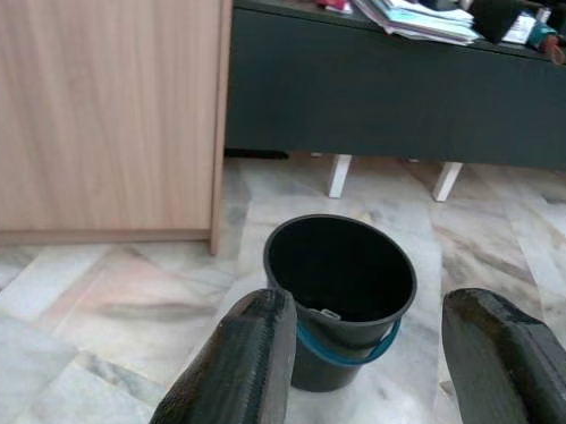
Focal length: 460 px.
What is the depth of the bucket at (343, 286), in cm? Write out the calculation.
True size: about 29.9 cm
Edges: (326, 215), (362, 365)
Size in pixels = sqrt((362 - 326)^2 + (365 - 215)^2) = 154 px
Depth = focal length * true size / size in pixels = 460 * 29.9 / 154 = 89.3 cm
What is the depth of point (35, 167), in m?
0.86
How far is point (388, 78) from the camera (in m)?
1.07
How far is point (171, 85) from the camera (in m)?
0.82
